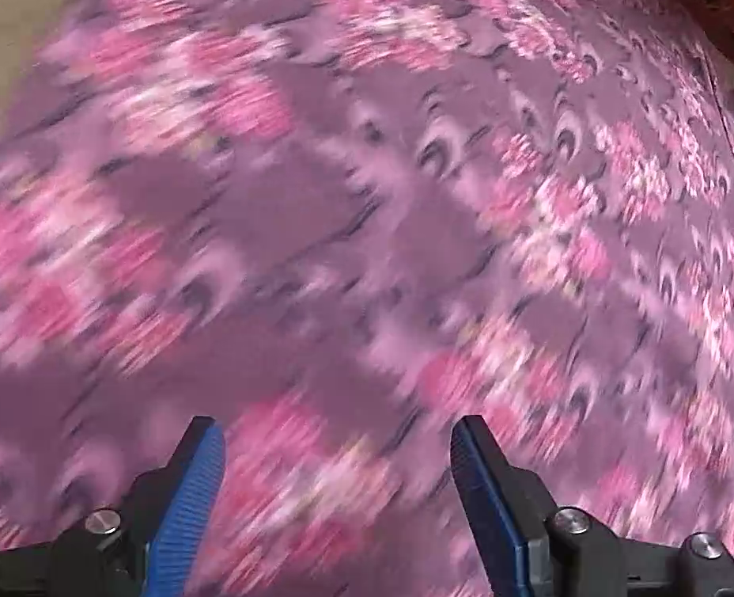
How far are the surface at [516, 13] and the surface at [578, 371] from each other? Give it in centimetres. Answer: Somewhere around 18.0cm.
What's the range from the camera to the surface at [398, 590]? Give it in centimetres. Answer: Its depth is about 13.6cm.
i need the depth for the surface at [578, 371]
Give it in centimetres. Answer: 18.3cm or so.
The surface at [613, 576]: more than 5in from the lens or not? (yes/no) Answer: No.
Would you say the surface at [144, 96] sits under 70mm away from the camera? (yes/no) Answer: No.
